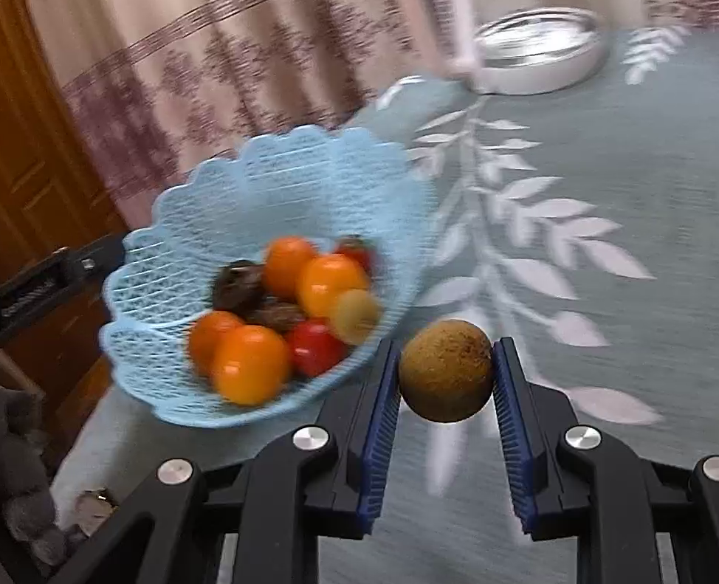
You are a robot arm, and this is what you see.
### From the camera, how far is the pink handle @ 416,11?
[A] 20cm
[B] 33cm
B

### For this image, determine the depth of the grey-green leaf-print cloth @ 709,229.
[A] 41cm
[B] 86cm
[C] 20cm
C

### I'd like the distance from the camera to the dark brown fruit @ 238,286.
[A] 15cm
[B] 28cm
B

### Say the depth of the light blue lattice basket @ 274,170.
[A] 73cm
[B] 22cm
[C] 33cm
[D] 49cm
C

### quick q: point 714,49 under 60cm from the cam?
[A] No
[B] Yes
B

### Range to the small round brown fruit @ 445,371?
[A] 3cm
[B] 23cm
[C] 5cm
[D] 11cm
D

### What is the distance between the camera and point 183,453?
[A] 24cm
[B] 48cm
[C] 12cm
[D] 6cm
A

